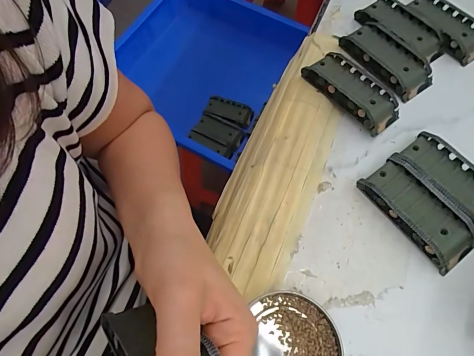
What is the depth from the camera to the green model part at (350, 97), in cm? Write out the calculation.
Edges: (316, 61), (391, 124)
True span parallel to the image plane ≈ 9.7 cm
Span in the image = √((391 − 316)² + (124 − 61)²) = 98 px
Focal length ≈ 330 px
Distance from the camera = focal length × true span ÷ span in the image = 330 × 9.7 ÷ 98 = 32.7 cm
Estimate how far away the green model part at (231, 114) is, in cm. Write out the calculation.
Edges: (207, 102), (252, 120)
True span parallel to the image plane ≈ 9.8 cm
Span in the image = √((252 − 207)² + (120 − 102)²) = 48 px
Distance from the camera = focal length × true span ÷ span in the image = 330 × 9.8 ÷ 48 = 67.4 cm
